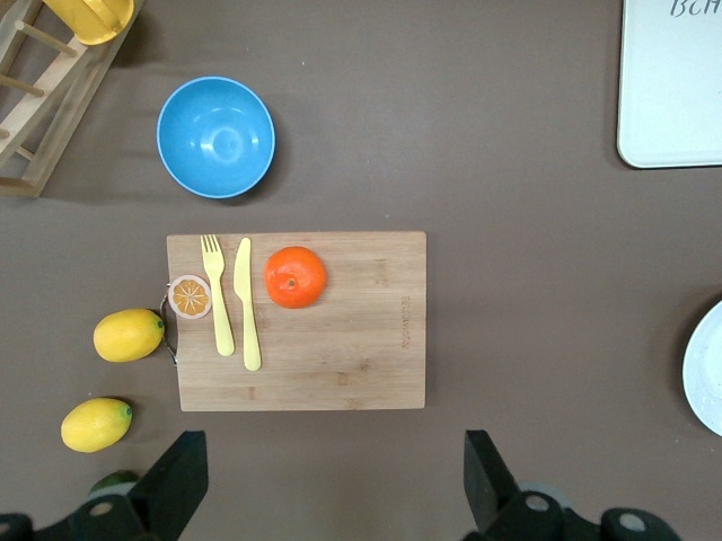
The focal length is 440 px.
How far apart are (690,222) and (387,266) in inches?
15.87

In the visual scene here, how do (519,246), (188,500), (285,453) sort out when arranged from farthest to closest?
(285,453)
(519,246)
(188,500)

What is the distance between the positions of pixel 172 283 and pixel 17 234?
21.5 cm

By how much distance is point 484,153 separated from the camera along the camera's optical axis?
21.83 inches

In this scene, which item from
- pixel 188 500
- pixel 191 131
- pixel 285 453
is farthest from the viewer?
pixel 285 453

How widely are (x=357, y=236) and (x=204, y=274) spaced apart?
0.201 meters

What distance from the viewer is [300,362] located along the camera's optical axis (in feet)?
1.895

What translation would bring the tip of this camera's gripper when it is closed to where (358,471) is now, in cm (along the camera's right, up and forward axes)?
(0.1, -21.4, 44.9)

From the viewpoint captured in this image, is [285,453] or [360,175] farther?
[285,453]

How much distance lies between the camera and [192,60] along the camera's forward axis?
53.7 cm

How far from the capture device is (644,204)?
0.565m

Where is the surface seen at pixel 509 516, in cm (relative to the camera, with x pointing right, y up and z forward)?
(3.4, -5.6, 10.0)

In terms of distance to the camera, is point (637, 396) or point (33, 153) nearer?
point (33, 153)

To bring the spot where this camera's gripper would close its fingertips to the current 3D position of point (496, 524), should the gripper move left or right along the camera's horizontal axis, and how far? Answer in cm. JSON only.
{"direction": "right", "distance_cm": 4.0}

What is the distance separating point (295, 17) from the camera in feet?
1.742

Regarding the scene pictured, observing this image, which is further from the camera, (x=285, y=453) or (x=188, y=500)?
(x=285, y=453)

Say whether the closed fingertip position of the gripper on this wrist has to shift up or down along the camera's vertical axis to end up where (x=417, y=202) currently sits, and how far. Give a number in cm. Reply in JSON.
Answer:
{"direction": "up", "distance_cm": 15.6}

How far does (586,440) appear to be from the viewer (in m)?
0.609

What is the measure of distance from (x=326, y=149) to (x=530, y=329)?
35.9cm

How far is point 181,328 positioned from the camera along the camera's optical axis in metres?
0.570

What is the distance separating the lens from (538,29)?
0.535 meters

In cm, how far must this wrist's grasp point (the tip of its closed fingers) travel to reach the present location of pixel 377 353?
41.5

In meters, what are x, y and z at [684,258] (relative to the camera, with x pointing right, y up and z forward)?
(0.424, 0.022, 0.575)

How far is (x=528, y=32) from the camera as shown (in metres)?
0.535

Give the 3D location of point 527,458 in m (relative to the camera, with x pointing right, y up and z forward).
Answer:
(0.229, -0.258, 0.612)

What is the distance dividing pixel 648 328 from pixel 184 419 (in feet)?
2.119

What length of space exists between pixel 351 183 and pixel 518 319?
286 millimetres
